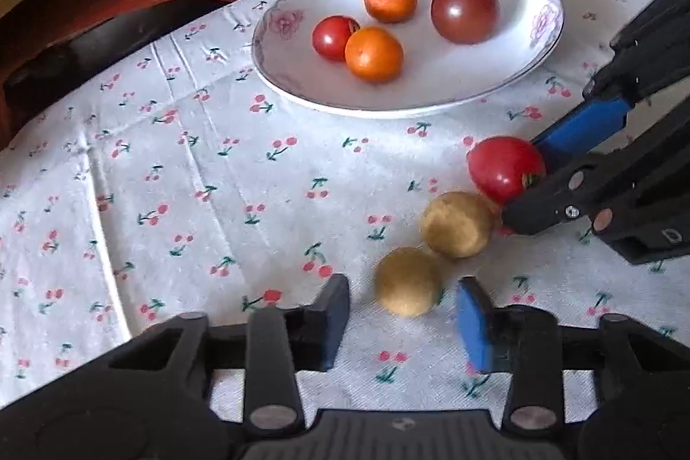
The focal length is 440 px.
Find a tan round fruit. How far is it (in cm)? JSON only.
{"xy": [457, 222], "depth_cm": 16.8}
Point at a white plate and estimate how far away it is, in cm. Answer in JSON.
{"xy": [444, 74], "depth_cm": 24.1}
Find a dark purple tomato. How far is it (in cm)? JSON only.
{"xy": [464, 9], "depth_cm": 23.3}
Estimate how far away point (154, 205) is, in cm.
21.3
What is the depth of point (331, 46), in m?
0.247
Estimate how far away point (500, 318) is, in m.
0.111
